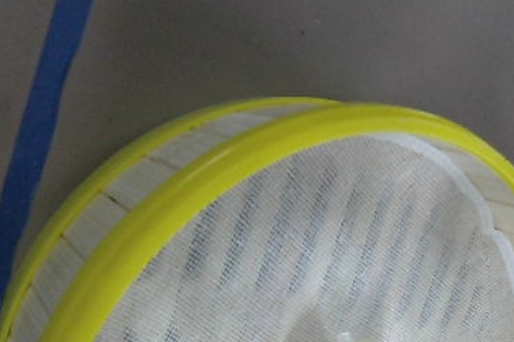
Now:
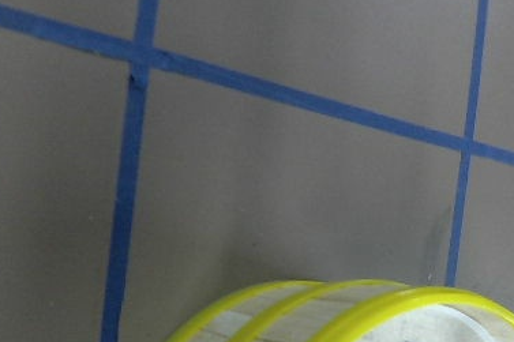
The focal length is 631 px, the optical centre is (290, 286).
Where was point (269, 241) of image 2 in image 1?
[326, 37]
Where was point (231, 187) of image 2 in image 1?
out of view
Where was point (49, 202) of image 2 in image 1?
out of view
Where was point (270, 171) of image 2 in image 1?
out of view
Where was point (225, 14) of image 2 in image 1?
out of view
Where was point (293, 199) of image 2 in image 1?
out of view
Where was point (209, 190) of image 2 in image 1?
out of view
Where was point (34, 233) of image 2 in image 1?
out of view
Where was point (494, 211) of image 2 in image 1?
out of view
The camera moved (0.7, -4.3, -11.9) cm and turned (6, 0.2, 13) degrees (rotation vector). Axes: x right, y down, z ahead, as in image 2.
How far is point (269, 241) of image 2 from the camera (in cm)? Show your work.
Same point in image 1: (326, 37)
Lens distortion: small
With the camera's turn undone = (326, 37) rotated by (-6, -0.2, -13) degrees = (275, 109)
Parallax in y = 109 - 241 = -132 px
Pixels from centre = 109 - 286 = -177 px
Depth = (focal length · move down - pixels from centre · move ahead) / parallax = (631 · (-4.3) - (-177) · (-11.9)) / (-132) = (-2713.3 - 2106.3) / (-132) = -4819.6 / (-132) = 36.5 cm
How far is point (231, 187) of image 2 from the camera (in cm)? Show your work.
Same point in image 1: out of view, so can't triangulate
Depth ≈ 34.6 cm
